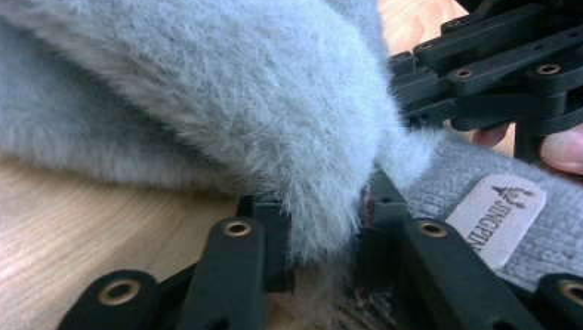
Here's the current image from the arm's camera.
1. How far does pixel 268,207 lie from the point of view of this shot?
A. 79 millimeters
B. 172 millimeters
A.
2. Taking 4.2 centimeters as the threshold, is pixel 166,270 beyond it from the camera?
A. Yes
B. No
A.
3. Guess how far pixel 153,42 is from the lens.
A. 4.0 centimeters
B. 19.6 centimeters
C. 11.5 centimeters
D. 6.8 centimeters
D.
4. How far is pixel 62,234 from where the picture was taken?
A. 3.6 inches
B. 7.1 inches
A.
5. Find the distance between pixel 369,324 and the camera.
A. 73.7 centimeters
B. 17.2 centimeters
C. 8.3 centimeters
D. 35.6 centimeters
C.
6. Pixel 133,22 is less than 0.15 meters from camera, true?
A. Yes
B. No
A.
